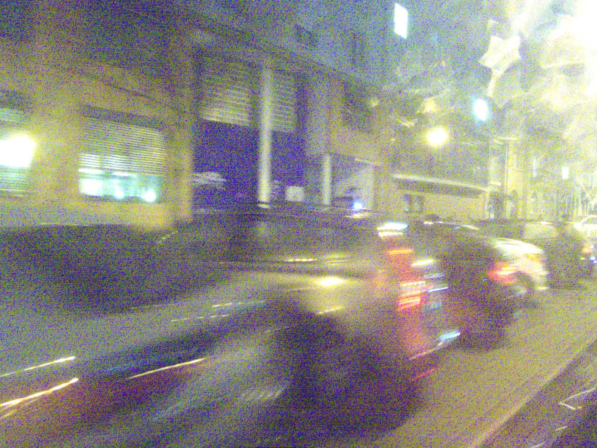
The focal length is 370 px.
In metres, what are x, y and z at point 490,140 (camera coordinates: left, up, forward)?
(-13.50, 5.65, 27.01)

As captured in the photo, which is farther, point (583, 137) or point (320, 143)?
point (583, 137)

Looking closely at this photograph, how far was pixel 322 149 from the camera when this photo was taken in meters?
17.0

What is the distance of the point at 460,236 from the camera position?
190 inches

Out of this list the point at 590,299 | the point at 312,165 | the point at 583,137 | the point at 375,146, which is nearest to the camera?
the point at 590,299

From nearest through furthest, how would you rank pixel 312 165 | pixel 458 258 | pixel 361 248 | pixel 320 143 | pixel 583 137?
1. pixel 361 248
2. pixel 458 258
3. pixel 320 143
4. pixel 312 165
5. pixel 583 137

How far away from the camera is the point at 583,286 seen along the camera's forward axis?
8.76m

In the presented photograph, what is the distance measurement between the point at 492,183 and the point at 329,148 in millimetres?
17942

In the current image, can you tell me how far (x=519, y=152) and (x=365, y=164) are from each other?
2132 centimetres

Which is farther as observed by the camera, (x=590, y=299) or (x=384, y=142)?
(x=384, y=142)

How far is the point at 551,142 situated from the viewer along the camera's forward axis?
3541 centimetres

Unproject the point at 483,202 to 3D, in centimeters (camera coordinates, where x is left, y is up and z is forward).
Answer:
(-1367, 150, 2842)

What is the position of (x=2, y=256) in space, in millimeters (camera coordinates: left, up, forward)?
(1260, -134, 1501)

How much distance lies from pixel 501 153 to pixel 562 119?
16613 millimetres

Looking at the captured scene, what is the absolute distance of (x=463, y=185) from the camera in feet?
81.9

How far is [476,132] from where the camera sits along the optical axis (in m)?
25.0

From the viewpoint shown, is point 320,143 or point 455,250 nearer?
point 455,250

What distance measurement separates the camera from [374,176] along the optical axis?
19323mm

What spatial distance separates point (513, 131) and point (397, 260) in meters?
33.4

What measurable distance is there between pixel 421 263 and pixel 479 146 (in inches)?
956

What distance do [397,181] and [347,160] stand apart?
3.17 meters

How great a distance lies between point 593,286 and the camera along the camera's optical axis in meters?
8.77

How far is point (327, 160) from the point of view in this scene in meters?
16.9
